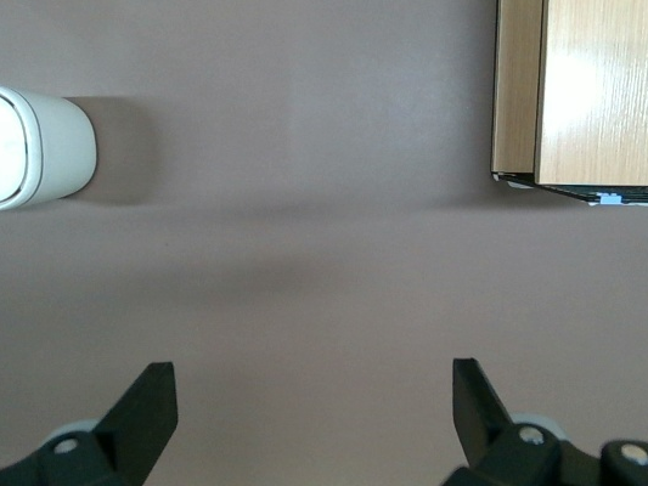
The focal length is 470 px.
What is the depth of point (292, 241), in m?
0.608
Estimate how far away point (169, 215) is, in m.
0.606
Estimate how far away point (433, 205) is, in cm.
60.0
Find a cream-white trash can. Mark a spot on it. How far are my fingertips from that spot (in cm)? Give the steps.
Where the fingertips would meet: pixel (318, 356), depth: about 15.5 cm
Cream-white trash can: pixel (24, 146), depth: about 46.6 cm
Ahead = object depth - fingertip depth = 46.6 - 15.5 = 31.1 cm
Right of the fingertips: about -31.5 cm
Down from the fingertips: about -10.2 cm
Distance = sqrt(ahead^2 + right^2 + down^2) = sqrt(31.1^2 + (-31.5)^2 + (-10.2)^2) = 45.4 cm
